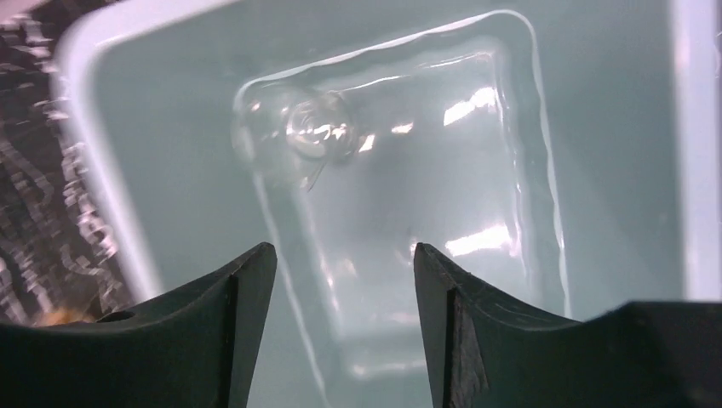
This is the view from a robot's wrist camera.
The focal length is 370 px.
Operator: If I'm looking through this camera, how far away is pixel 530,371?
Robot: Its depth is about 5.4 centimetres.
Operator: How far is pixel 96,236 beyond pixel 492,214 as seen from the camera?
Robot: Close to 6.3 centimetres.
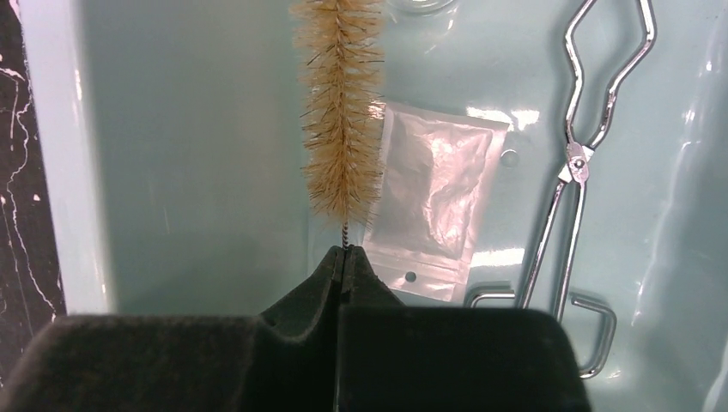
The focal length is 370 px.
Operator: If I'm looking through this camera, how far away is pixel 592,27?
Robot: Its depth is about 16.4 centimetres.
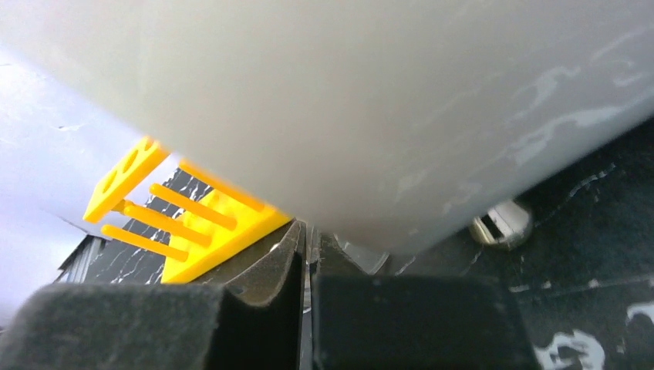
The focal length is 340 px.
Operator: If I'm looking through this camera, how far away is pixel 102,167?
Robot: Its depth is about 48.4 centimetres.
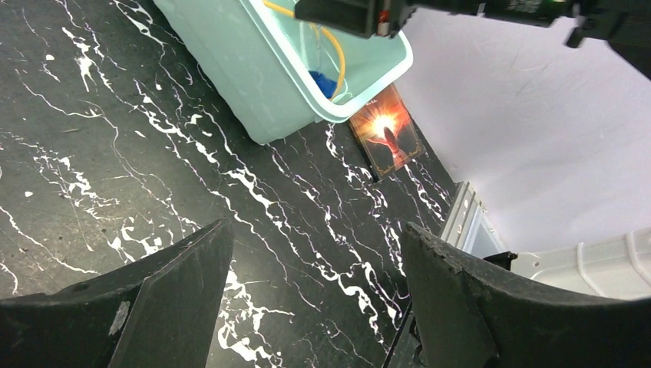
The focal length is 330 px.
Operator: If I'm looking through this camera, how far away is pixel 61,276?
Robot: Its depth is about 25.7 centimetres.
